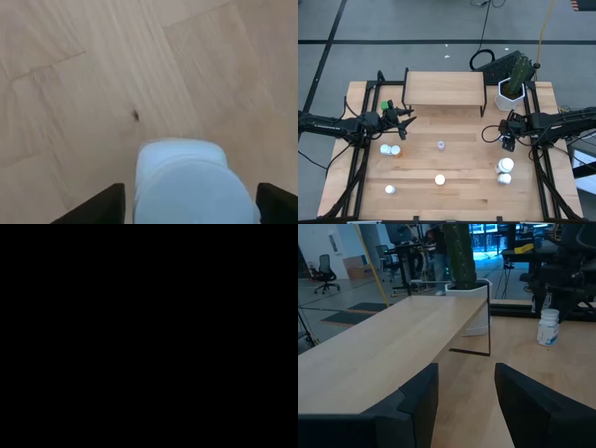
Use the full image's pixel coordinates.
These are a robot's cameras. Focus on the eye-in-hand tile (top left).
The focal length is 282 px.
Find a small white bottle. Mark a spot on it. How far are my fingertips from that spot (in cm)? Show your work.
Where the fingertips would meet: pixel (191, 194), depth ≈ 10.9 cm
Small white bottle: pixel (193, 211), depth ≈ 8.5 cm
Ahead = object depth - fingertip depth = 8.5 - 10.9 = -2.4 cm
Right of the fingertips ≈ -0.2 cm
Down from the fingertips ≈ 0.1 cm
Distance = √(ahead² + right² + down²) = √((-2.4)² + (-0.2)² + 0.1²) = 2.4 cm
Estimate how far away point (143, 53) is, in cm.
16.7
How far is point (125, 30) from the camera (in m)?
0.165
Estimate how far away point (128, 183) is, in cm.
17.0
